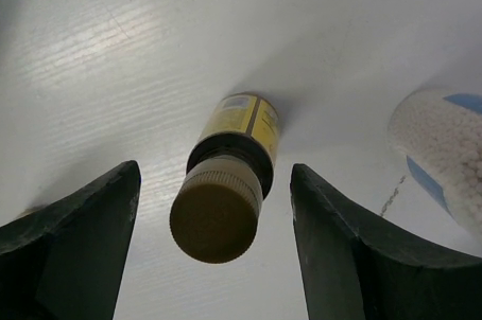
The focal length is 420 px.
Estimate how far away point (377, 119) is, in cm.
26.8
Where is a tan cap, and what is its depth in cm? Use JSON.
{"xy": [216, 206], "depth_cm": 13.0}
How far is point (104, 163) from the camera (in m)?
0.294
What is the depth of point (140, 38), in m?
0.274
